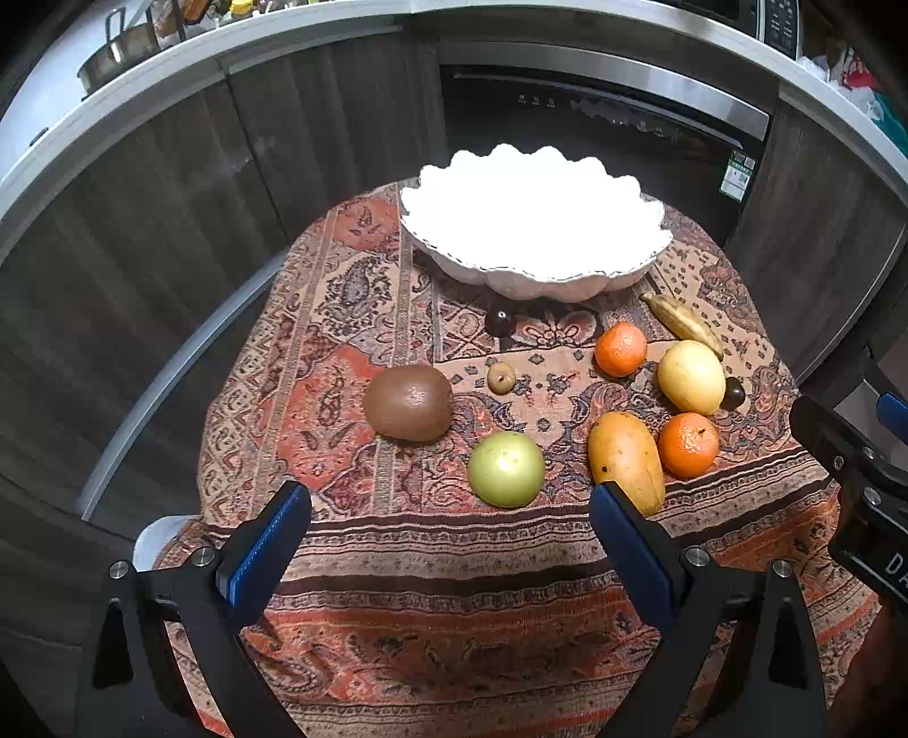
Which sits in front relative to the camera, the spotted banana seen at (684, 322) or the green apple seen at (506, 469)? green apple
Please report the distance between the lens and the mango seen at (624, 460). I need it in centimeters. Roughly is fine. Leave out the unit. 20
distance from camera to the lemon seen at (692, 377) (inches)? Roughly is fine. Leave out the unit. 8
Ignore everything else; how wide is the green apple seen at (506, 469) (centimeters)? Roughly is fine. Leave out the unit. 5
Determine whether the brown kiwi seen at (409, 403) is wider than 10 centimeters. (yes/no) No.
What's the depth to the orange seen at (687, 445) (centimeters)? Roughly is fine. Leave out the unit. 20
